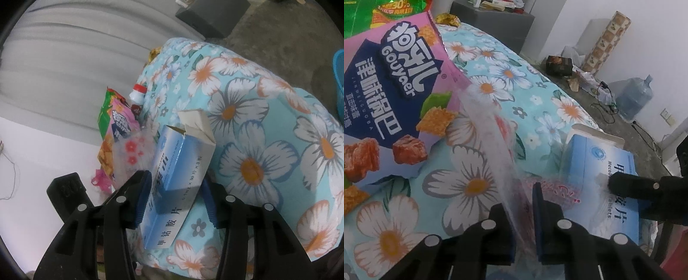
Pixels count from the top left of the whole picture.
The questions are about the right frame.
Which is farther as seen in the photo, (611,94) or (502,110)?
(611,94)

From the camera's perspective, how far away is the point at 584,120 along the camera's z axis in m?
0.249

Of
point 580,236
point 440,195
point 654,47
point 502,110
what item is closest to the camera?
point 580,236

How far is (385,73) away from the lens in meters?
0.124

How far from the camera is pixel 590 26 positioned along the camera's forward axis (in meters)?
1.468

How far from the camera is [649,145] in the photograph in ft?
4.563

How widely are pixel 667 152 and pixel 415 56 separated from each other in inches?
78.21

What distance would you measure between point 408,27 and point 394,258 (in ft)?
0.648

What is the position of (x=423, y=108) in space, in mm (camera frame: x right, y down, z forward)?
(-81, -28, 143)

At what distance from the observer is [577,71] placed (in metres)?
1.434

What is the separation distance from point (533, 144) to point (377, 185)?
5.80 inches

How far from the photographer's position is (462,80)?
16.4 centimetres

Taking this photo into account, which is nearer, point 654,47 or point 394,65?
point 394,65

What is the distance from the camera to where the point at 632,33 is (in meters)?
1.206

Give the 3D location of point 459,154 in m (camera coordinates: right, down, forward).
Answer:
(-0.047, 0.012, 0.147)

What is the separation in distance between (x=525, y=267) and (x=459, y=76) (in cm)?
17.2

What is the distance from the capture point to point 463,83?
0.165 m
